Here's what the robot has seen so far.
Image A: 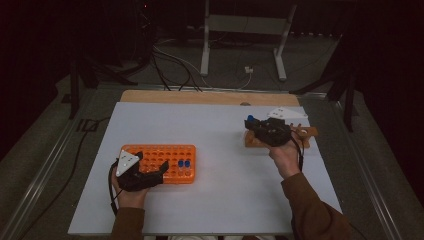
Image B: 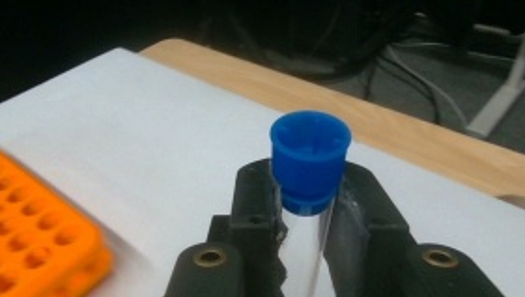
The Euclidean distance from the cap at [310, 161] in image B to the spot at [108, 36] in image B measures 141.4 cm.
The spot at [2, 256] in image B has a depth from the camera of 25.9 cm.
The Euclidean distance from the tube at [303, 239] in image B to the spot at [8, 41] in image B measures 123.3 cm.
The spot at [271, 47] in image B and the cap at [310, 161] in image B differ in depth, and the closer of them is the cap at [310, 161] in image B.
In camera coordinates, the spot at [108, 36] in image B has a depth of 133.8 cm.
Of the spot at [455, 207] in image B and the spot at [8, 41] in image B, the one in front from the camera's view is the spot at [455, 207] in image B.
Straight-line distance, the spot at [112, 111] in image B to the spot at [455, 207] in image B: 37.6 cm.
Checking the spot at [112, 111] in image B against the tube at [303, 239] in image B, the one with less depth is the tube at [303, 239] in image B.
